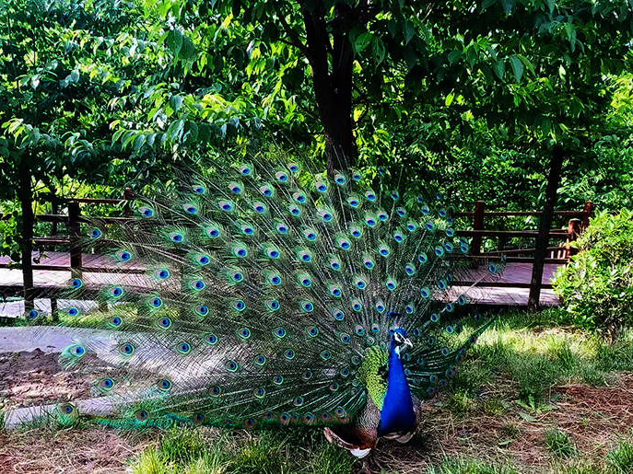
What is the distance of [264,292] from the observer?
3.38 m

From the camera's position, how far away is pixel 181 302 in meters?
3.35

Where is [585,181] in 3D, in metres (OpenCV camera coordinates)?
(5.62, -1.15, 11.07)

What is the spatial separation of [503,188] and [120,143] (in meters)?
8.51

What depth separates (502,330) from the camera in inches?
240

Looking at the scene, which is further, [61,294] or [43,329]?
[43,329]

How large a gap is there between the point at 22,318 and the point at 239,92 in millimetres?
3894

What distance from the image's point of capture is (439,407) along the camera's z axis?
4073 millimetres

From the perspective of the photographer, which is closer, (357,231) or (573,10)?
(573,10)

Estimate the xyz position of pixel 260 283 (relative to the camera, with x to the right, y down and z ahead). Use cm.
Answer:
(-36, 29, 344)

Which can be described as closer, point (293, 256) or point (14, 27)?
point (293, 256)

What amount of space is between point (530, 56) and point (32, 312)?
148 inches

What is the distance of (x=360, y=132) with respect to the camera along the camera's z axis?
18.1ft

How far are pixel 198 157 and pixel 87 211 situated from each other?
565cm

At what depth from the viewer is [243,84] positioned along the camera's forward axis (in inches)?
219

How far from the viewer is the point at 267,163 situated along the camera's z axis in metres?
4.04

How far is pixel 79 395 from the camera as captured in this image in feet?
14.1

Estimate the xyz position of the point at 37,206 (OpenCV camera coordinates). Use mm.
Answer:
(-3757, -409, 7313)

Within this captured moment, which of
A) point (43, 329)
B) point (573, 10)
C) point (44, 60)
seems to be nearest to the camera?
point (573, 10)

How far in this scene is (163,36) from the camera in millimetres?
3560

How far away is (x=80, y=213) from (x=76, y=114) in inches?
70.6

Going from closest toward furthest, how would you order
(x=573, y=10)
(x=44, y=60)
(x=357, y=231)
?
(x=573, y=10), (x=357, y=231), (x=44, y=60)

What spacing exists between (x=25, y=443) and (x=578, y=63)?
15.0 feet
